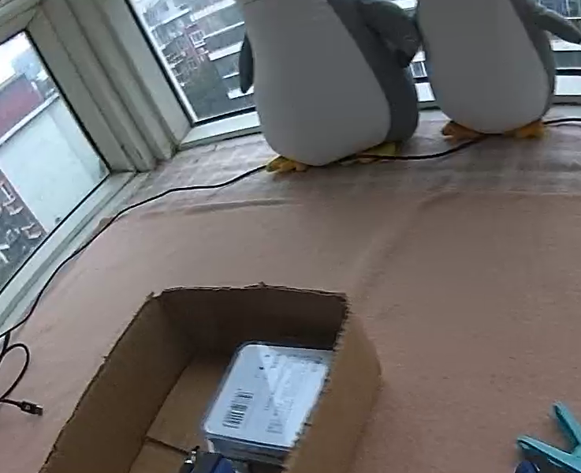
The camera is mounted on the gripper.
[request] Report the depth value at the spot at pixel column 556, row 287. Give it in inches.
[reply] Its depth is about 10.7 inches.
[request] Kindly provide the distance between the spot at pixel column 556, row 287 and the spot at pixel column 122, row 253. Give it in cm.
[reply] I'd say 49.0 centimetres.
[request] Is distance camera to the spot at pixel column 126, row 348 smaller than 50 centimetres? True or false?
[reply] true
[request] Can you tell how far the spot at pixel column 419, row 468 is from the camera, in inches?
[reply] Looks like 8.7 inches.
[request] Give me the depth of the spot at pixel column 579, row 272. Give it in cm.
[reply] Around 27.5 centimetres.
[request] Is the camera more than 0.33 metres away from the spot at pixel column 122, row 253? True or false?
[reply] true
